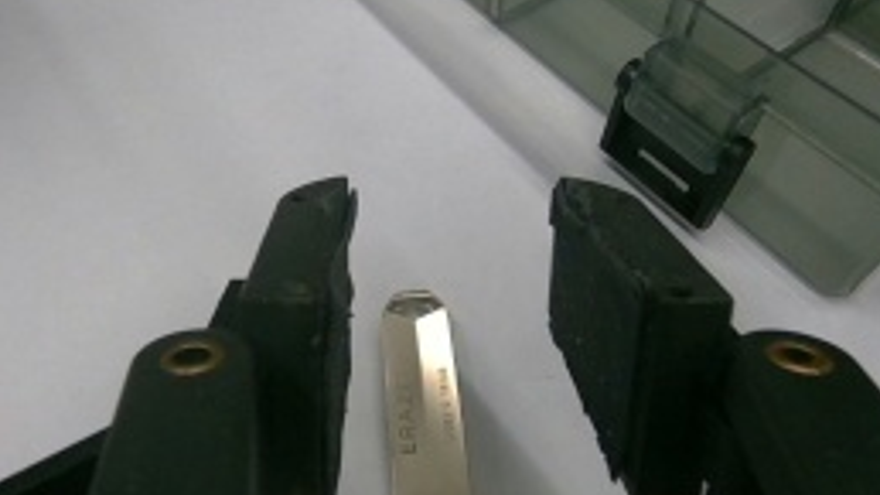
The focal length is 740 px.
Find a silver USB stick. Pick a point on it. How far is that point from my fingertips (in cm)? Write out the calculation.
Where the fingertips would meet: pixel (449, 236), depth ≈ 11.2 cm
Silver USB stick: pixel (428, 411), depth ≈ 12.3 cm
Ahead = object depth - fingertip depth = 12.3 - 11.2 = 1.1 cm
Right of the fingertips ≈ -0.3 cm
Down from the fingertips ≈ 3.0 cm
Straight-line distance = √(ahead² + right² + down²) = √(1.1² + (-0.3)² + 3.0²) = 3.2 cm
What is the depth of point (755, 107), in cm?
11.9
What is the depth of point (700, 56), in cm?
12.4
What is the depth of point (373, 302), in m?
0.139
